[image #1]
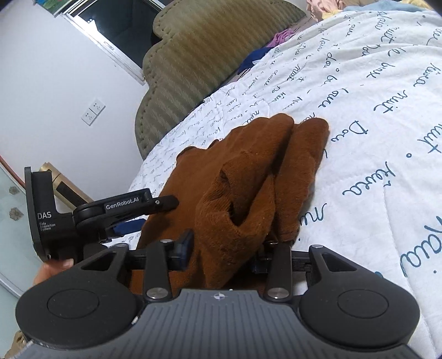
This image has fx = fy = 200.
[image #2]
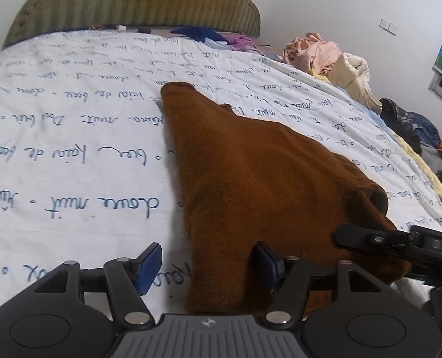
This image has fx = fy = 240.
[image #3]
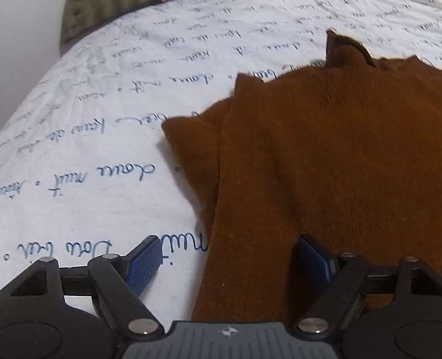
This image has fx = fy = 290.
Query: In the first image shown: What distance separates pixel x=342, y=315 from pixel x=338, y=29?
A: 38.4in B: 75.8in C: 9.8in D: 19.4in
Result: D: 19.4in
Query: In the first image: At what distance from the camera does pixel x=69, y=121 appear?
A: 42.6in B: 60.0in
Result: A: 42.6in
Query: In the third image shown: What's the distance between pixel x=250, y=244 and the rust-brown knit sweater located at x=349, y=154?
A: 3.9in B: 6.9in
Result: A: 3.9in
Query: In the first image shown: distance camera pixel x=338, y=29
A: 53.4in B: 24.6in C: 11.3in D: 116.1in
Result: C: 11.3in
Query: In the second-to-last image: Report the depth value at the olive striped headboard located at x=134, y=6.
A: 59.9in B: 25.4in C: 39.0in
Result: C: 39.0in
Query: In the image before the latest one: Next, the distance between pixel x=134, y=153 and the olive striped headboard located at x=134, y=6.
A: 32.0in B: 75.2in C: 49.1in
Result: C: 49.1in
